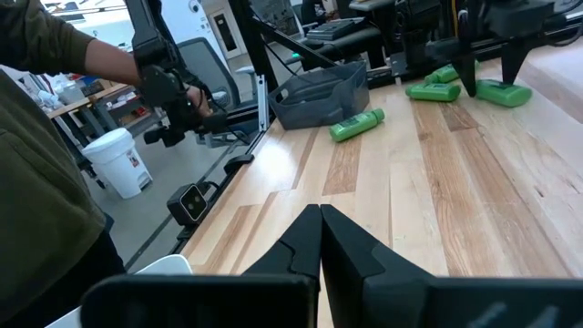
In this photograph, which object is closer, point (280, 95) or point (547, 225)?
point (547, 225)

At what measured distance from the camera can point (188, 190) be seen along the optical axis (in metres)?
0.435

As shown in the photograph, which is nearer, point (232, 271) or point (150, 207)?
point (232, 271)

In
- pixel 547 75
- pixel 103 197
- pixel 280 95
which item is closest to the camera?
pixel 547 75

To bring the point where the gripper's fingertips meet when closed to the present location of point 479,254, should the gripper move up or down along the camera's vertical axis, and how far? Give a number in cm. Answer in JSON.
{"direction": "down", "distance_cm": 5.7}

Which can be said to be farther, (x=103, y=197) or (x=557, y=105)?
(x=103, y=197)

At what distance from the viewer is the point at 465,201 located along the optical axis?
30.7cm

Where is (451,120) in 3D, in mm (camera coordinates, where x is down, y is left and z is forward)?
(-71, -249, 458)

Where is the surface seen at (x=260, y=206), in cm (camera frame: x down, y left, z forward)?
(5.8, 4.6, 43.3)

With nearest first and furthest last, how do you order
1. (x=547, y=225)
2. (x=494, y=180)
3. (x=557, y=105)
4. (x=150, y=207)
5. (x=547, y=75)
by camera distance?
(x=547, y=225), (x=494, y=180), (x=557, y=105), (x=547, y=75), (x=150, y=207)

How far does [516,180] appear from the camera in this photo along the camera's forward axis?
30.7 cm

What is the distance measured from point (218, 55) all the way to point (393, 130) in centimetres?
205.8

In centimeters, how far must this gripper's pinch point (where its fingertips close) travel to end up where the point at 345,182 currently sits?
30.8

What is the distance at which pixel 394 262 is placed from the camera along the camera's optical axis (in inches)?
2.49

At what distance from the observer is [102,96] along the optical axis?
3071 mm

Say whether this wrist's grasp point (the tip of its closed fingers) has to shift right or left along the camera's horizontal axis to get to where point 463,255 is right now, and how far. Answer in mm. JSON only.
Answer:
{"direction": "right", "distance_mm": 138}

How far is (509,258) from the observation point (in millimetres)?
238

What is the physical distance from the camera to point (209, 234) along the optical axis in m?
0.412

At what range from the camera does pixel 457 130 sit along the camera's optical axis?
0.429 meters

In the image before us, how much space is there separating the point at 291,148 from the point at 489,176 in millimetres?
332

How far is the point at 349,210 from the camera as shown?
0.358 meters

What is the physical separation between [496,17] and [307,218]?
47.2cm

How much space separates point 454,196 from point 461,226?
0.047 metres

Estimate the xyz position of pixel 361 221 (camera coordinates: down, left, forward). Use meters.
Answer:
(0.063, -0.078, 0.334)

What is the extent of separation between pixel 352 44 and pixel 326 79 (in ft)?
1.653

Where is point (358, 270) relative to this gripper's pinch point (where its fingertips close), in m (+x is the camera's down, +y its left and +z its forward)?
(0.003, -0.003, -0.048)

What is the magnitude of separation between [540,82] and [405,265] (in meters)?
0.569
